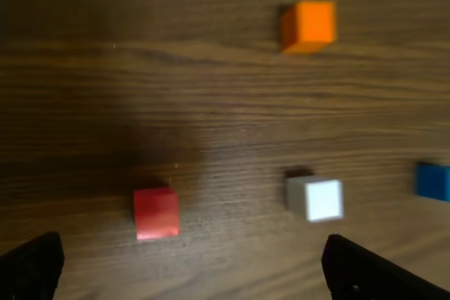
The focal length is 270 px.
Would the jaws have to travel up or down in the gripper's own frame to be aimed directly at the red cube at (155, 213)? Down
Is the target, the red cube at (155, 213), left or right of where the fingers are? Left
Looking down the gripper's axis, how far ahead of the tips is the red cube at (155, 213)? Approximately 5.8 cm
